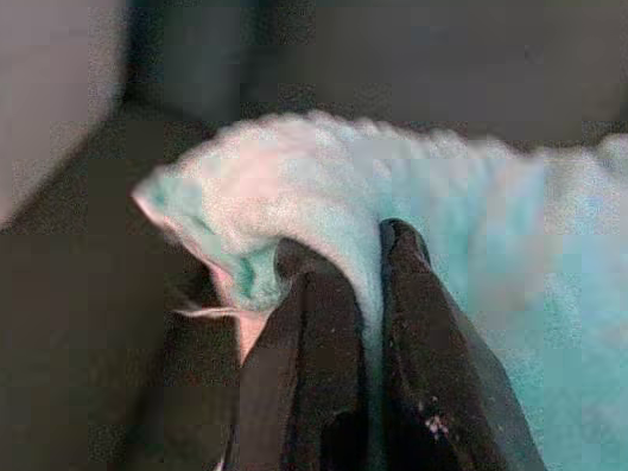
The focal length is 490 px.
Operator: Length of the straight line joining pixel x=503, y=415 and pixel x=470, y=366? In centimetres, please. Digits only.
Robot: 0.7
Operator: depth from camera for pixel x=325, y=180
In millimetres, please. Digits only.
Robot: 106
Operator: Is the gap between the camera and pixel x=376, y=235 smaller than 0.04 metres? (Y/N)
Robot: N
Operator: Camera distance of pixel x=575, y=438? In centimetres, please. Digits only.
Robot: 8.0
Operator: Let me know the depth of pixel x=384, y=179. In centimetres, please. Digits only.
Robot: 12.3
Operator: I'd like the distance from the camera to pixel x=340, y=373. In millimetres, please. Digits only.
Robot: 63
